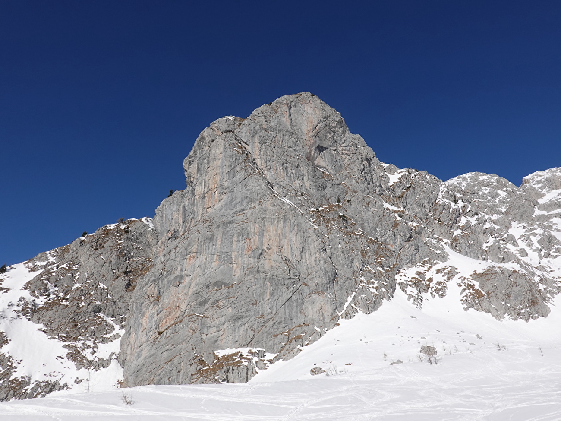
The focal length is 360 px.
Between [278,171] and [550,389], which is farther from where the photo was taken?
[278,171]

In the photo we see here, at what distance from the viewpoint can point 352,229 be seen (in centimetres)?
7594

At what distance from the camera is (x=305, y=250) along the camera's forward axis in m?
65.3

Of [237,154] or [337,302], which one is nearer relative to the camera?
[337,302]

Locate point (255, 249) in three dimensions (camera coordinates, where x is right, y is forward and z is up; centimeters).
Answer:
(-454, 6444, -706)

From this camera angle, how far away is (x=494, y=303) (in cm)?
6525

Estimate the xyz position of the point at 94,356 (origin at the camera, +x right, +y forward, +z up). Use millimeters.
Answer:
(-34075, 65562, -26691)

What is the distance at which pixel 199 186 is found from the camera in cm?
7462

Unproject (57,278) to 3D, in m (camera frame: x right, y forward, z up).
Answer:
(-49.50, 79.56, -15.14)

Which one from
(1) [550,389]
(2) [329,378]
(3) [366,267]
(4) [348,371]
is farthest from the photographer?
(3) [366,267]

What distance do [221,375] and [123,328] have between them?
32.3 meters

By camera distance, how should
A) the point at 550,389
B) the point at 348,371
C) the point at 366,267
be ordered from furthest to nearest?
the point at 366,267 > the point at 348,371 > the point at 550,389

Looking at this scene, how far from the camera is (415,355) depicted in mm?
41812

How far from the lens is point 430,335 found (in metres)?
49.5

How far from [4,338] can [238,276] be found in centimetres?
4322

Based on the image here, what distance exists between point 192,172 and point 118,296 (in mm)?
31076

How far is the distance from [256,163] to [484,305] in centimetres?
5174

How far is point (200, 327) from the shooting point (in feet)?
190

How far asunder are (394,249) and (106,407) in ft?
231

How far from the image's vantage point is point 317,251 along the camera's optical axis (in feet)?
214

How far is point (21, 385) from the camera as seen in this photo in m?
56.5

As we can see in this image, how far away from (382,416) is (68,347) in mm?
67879

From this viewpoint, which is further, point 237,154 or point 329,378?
point 237,154
